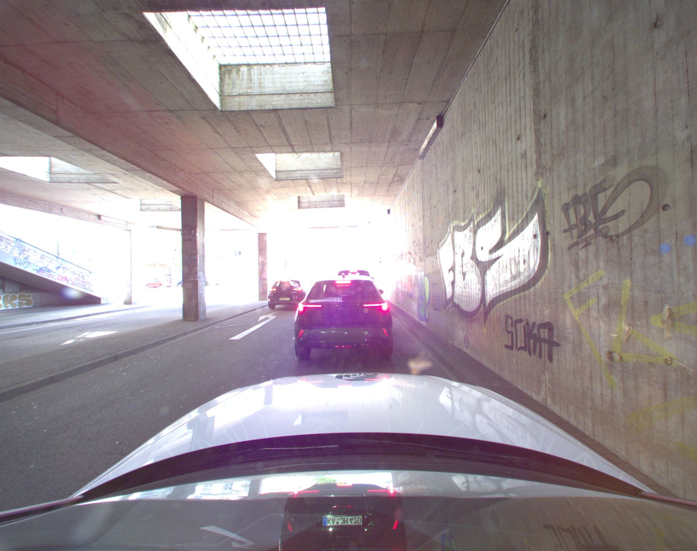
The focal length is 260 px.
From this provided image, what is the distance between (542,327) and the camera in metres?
2.83

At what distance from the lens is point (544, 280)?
2784 mm

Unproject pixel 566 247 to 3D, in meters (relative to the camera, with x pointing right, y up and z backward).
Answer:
(2.03, 0.25, -2.48)

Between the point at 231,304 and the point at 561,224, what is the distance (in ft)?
48.0

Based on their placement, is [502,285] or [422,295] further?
[422,295]

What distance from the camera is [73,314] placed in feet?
39.0

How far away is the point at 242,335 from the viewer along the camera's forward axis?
6753mm

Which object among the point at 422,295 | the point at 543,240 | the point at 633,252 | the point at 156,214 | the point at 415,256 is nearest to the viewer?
the point at 633,252

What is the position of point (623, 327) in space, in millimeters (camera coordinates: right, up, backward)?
(2050, -399, -1977)

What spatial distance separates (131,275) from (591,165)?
2040 cm

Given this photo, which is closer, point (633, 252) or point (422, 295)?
point (633, 252)

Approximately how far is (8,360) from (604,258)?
862 centimetres

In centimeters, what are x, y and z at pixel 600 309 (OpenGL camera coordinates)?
(206, -29, -217)

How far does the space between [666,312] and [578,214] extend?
1.01m

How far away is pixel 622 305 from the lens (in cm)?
199

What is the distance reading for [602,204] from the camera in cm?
214

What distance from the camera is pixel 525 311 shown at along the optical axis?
3.08 meters

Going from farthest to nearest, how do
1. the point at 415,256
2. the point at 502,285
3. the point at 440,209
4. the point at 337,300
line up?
the point at 415,256 > the point at 440,209 > the point at 337,300 > the point at 502,285

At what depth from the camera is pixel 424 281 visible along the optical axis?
740 centimetres

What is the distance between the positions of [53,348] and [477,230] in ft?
29.9

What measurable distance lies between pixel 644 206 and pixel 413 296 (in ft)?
22.9

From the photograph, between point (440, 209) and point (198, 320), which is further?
point (198, 320)

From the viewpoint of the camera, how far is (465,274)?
15.4 ft
